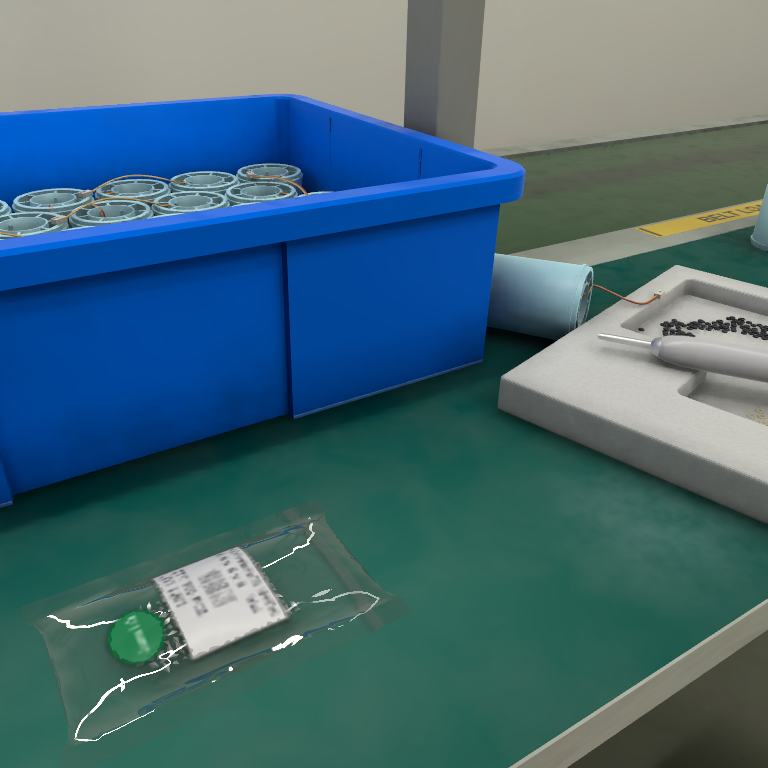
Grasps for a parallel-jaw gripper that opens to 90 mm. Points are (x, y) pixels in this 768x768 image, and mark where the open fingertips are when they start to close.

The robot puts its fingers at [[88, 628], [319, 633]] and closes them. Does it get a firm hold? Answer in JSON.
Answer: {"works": true}

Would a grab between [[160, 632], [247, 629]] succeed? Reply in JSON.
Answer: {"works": false, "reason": "too_narrow"}

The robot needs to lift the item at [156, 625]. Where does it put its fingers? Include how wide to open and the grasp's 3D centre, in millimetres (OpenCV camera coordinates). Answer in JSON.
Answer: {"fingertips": [[76, 655], [307, 601]], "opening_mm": 83, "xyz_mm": [-68, 89, 268]}

